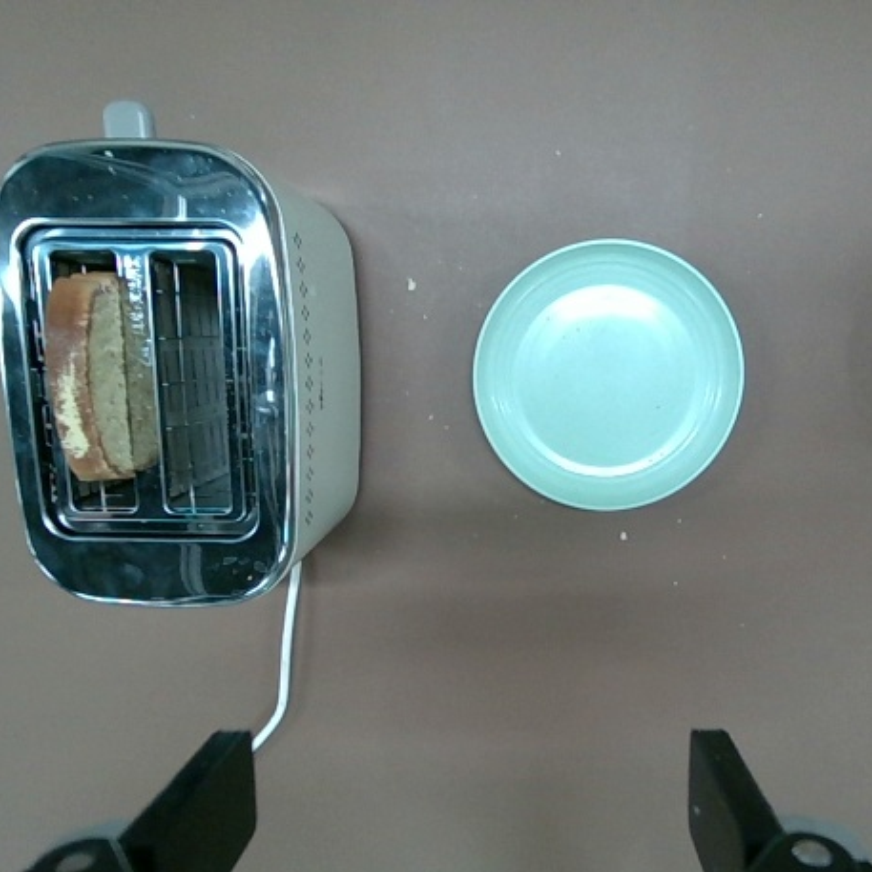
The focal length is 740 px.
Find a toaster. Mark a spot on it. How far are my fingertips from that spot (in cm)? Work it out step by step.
Where the fingertips would meet: at (474, 745), depth ~ 16.4 cm
Toaster: at (233, 266), depth ~ 37.8 cm
Ahead = object depth - fingertip depth = 37.8 - 16.4 = 21.4 cm
Right of the fingertips ~ -13.7 cm
Down from the fingertips ~ -16.5 cm
Distance = sqrt(ahead**2 + right**2 + down**2) = sqrt(21.4**2 + (-13.7)**2 + (-16.5)**2) = 30.3 cm
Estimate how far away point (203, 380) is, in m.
0.445
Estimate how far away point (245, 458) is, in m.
0.398
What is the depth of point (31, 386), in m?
0.388
